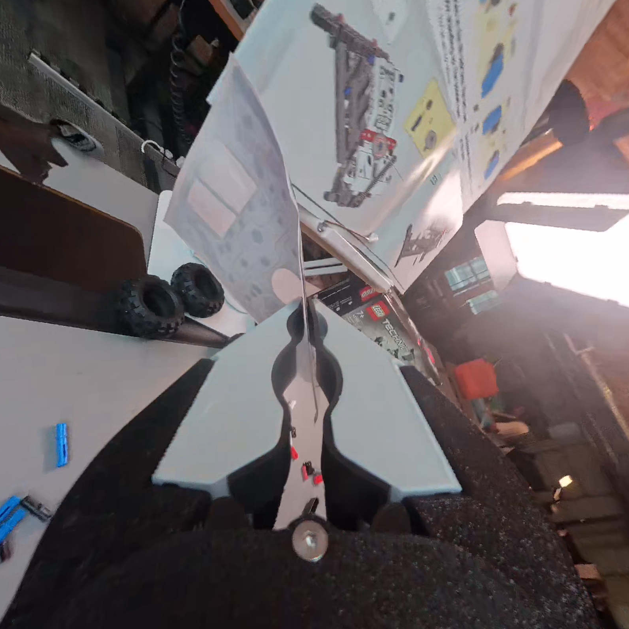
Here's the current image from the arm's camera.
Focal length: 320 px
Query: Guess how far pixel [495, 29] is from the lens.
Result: Roughly 26.0 cm.
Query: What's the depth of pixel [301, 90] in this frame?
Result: Roughly 18.4 cm.
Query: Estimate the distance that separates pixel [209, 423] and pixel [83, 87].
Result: Roughly 180.4 cm.
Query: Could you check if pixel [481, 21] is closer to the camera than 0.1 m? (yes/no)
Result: No.
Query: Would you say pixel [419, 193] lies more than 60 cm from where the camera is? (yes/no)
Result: No.
